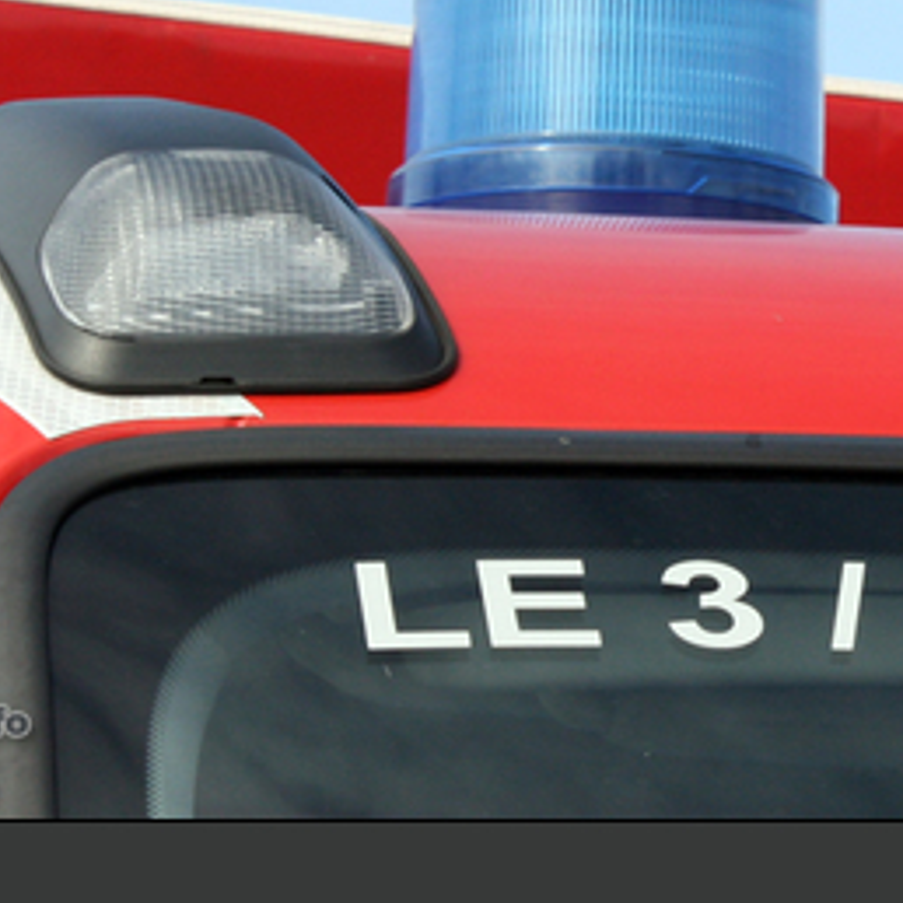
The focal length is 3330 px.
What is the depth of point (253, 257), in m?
0.790
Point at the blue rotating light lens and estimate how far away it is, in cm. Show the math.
Location: (617, 57)
Edges: (418, 47), (820, 71)
Span in pixels = √((820 − 418)² + (71 − 47)²) = 403 px
Physical span ≈ 16.5 cm
Distance = focal length × physical span ÷ span in pixels = 3330 × 16.5 ÷ 403 = 136.3 cm
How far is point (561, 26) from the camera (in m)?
1.353
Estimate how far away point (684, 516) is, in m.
0.785
